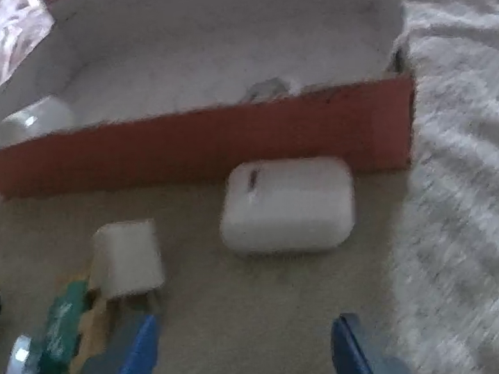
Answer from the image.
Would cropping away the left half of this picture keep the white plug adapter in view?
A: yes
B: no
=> B
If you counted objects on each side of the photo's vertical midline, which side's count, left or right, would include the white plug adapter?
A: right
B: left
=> B
